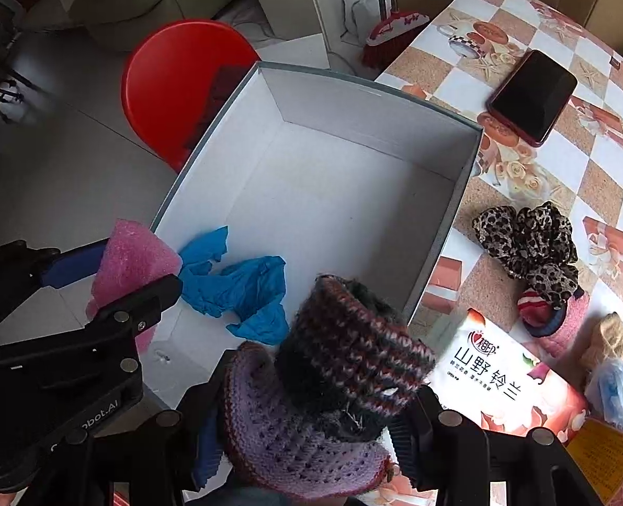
Tell me how far into the scene the checked table near x=569, y=167 sits, measured from the camera. Reply in plain English.
Roughly 10.6 inches from the viewpoint.
Looking at this photo, what's the depth of the leopard scrunchie near x=528, y=240? Reply in plain English.
Looks like 9.2 inches.
Depth of the purple knitted hat near x=334, y=381 from the viewer? Reply in plain English.
2.9 inches.
